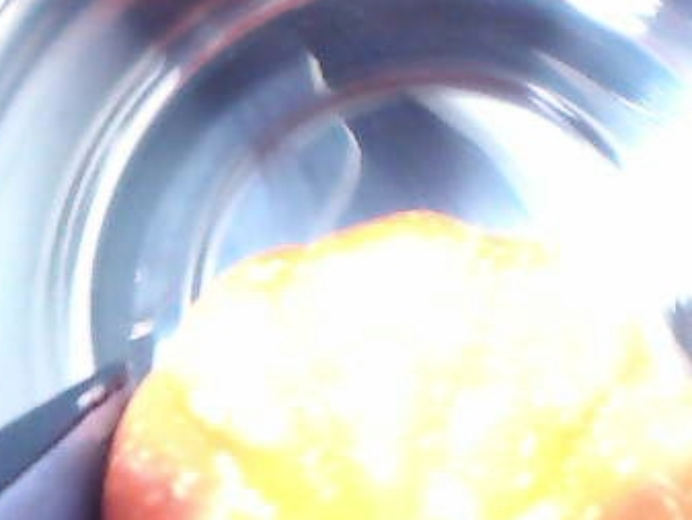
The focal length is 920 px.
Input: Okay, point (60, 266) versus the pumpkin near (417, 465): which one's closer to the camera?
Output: The pumpkin near (417, 465).
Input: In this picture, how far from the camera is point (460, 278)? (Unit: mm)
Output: It's roughly 107 mm from the lens.
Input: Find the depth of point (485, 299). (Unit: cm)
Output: Around 10.7 cm.
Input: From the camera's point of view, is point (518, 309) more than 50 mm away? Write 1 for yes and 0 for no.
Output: 1
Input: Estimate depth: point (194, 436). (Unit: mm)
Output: Maybe 106 mm.
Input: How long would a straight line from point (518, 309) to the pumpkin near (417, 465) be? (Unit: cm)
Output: Looks like 2.2 cm.
